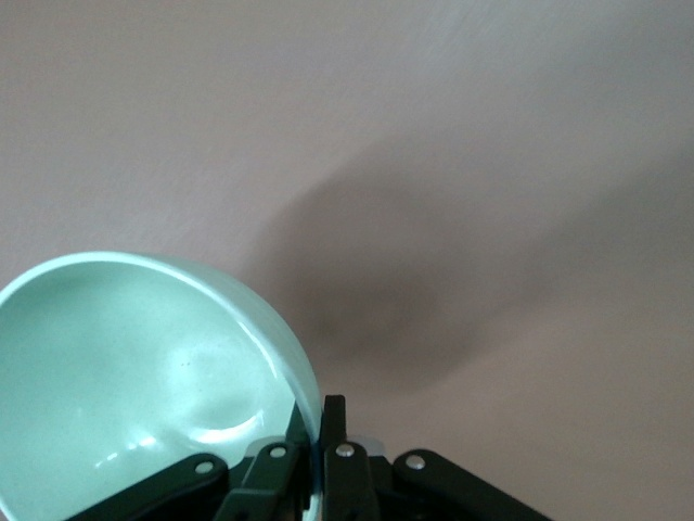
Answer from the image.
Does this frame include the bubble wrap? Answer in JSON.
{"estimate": false}
Measure the straight-line distance from the spot at 427,300 to the spot at 378,373. Report lengths in mm. Answer in JSON.
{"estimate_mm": 57}
Where in the image can you see the green bowl? Answer in JSON.
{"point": [131, 368]}
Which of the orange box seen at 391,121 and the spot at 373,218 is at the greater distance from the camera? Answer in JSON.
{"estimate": null}
